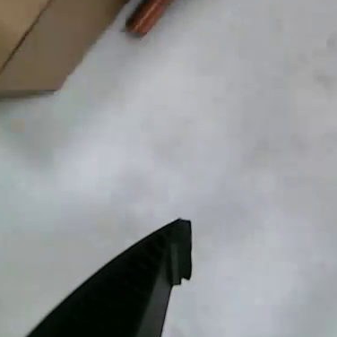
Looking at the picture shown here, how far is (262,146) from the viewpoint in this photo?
0.173 m

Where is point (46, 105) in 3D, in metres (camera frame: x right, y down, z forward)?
(-0.055, -0.029, 0.193)

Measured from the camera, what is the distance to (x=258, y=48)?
16.7 cm

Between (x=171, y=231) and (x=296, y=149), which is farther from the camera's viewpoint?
(x=296, y=149)

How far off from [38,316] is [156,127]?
118 mm

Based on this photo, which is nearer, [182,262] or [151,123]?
[182,262]

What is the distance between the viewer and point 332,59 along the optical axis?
160 millimetres

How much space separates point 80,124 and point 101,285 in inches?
4.08

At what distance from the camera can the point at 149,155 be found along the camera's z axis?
0.186 metres

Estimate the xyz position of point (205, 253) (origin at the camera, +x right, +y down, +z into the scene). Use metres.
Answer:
(0.017, 0.040, 0.189)

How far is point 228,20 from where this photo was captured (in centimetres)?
16.8

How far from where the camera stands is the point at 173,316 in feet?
0.653

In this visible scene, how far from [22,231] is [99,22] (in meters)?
0.108

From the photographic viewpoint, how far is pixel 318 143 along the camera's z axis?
168 millimetres

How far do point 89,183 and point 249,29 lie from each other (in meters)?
0.100

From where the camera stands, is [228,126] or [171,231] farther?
[228,126]

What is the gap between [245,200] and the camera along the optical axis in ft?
0.589
